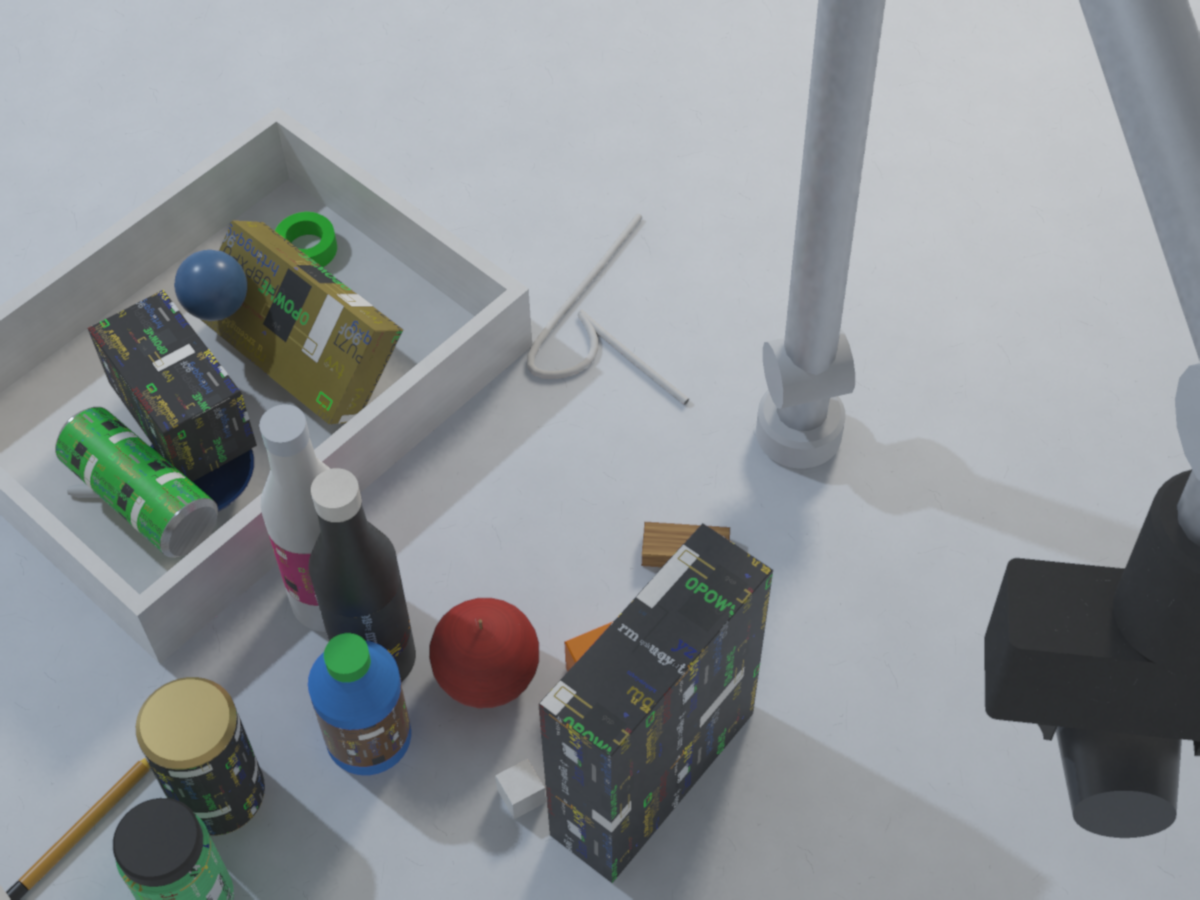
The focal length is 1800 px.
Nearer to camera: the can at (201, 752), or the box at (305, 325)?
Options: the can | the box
the can
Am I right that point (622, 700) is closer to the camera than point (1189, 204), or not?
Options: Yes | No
No
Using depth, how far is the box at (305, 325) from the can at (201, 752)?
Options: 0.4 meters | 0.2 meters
0.4 meters
